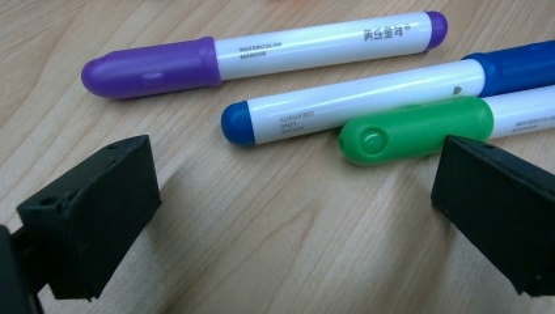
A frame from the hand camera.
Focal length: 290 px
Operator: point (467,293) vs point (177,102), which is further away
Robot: Point (177,102) is farther.
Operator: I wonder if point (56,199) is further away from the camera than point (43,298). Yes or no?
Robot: No
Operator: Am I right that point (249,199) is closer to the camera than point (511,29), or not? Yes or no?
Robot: Yes
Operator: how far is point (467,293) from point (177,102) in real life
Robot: Around 11.7 cm, point to point.
